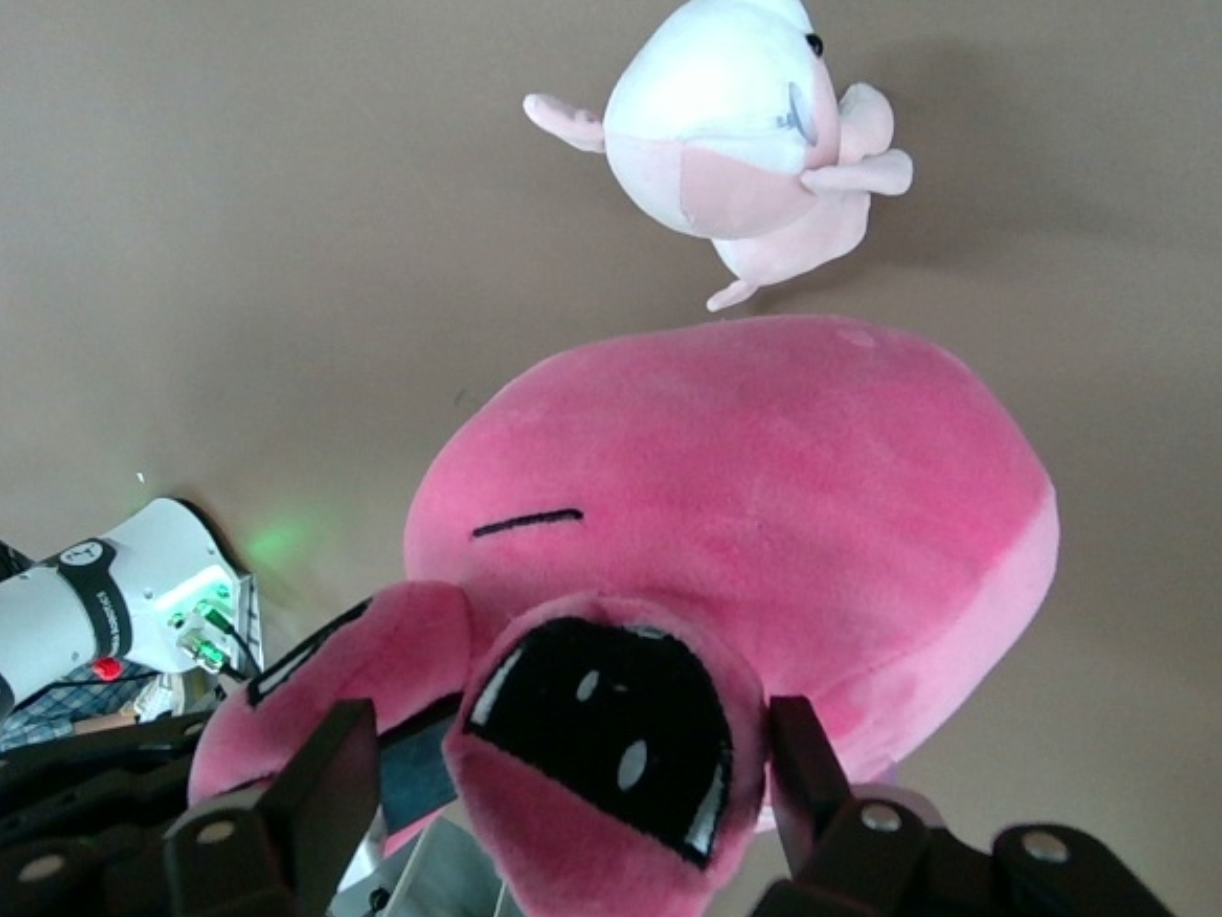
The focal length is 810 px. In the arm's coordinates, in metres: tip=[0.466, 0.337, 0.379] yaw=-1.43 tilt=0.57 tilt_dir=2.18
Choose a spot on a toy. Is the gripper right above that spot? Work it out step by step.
Toy: at (727, 137)
Going straight down, the gripper lands at: (573, 723)
Gap right in the image ≈ -0.056 m (measured parallel to the ground, though from here the point appears right of the landing spot)
Gap up in the image ≈ 0.108 m
Image right, in the arm's axes = (cos(yaw), sin(yaw)) = (cos(-1.43), sin(-1.43)) = (0.140, -0.990)
Image up, in the arm's axes = (-sin(yaw), cos(yaw)) = (0.990, 0.140)
Move = gap right × image right + gap up × image up = -0.056 × (0.140, -0.990) + 0.108 × (0.990, 0.140) = (0.099, 0.071) m
Goal = tip + move = (0.466, 0.337) + (0.099, 0.071) = (0.565, 0.408) m
Length of the move = √(0.099² + 0.071²) = 0.122 m
Lined up (within 0.02 m)? 0.122 ≥ 0.02, so no
